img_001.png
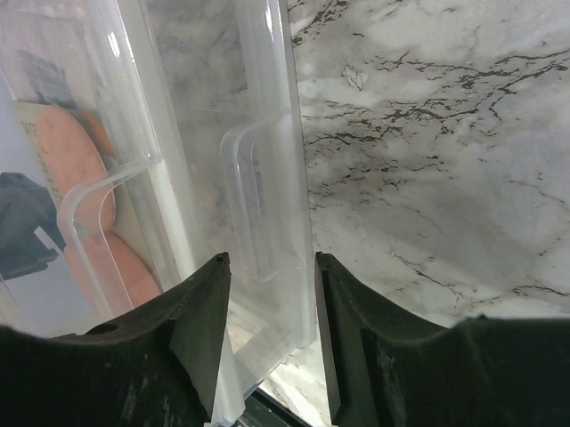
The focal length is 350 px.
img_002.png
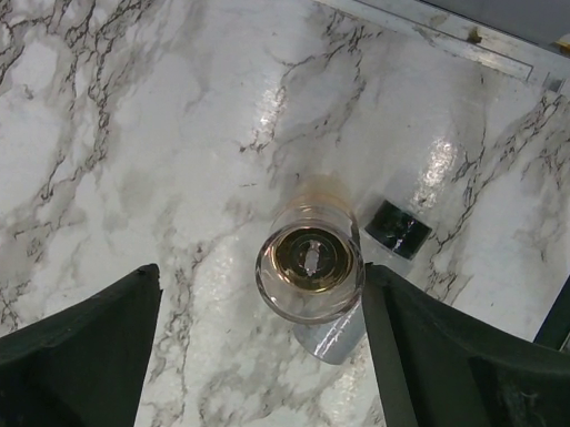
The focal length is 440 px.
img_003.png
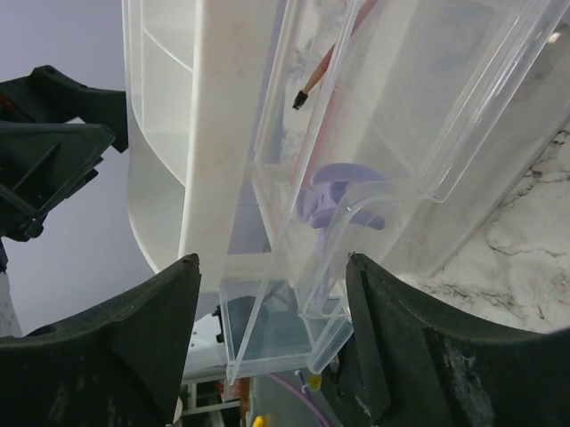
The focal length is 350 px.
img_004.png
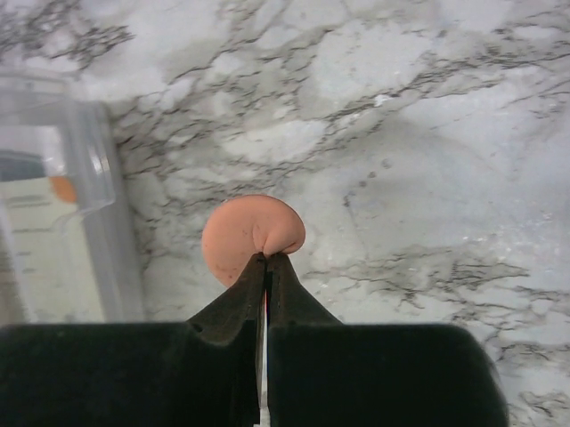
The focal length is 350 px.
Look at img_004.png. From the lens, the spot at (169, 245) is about 29.0 cm away.
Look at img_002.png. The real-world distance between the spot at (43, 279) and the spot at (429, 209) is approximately 24.2 cm.
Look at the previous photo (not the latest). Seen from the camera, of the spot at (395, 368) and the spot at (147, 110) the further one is the spot at (147, 110).
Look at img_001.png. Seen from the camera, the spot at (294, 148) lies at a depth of 17.2 cm.
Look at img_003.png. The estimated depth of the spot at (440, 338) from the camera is 6.1 cm.
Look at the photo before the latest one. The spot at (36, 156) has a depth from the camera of 23.7 cm.
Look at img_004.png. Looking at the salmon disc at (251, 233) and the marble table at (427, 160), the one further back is the marble table.
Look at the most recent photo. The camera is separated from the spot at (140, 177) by 28.5 cm.
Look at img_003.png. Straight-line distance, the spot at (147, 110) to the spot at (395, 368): 17.8 cm.
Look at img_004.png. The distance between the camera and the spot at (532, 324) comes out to 20.2 cm.
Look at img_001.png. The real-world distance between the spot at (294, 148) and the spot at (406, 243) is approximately 6.9 cm.
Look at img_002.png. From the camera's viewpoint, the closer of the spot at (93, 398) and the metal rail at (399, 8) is the spot at (93, 398).
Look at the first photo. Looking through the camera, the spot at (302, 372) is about 26.8 cm away.
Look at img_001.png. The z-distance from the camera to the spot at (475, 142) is 11.7 cm.
